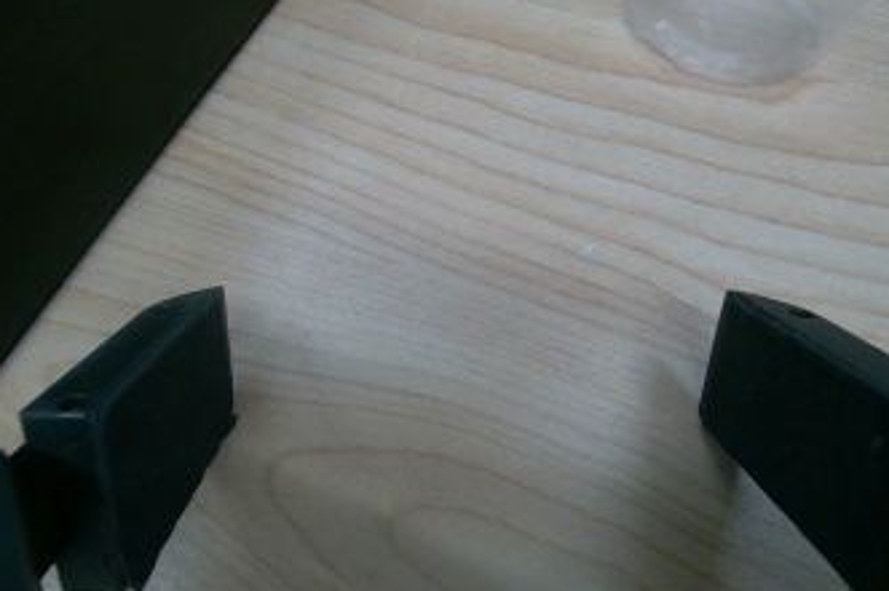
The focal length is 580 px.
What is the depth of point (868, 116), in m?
0.131
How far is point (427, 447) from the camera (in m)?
0.098
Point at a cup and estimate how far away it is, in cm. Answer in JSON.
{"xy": [743, 28], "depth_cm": 14.5}
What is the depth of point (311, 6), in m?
0.150
